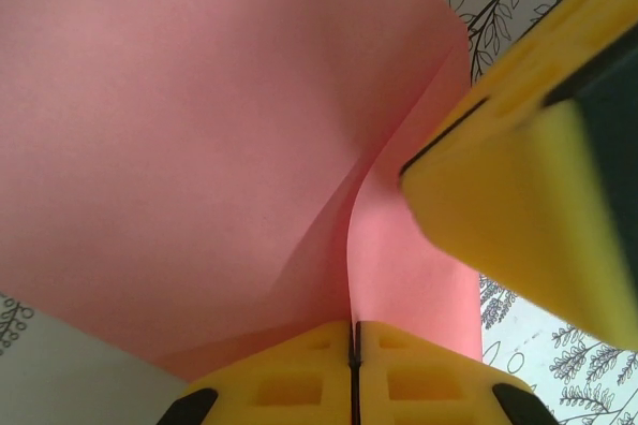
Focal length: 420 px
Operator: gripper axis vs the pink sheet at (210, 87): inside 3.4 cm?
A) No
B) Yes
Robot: A
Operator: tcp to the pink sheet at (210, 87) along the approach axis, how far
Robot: 0.8 cm
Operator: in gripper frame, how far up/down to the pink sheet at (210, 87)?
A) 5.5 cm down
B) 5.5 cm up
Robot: B
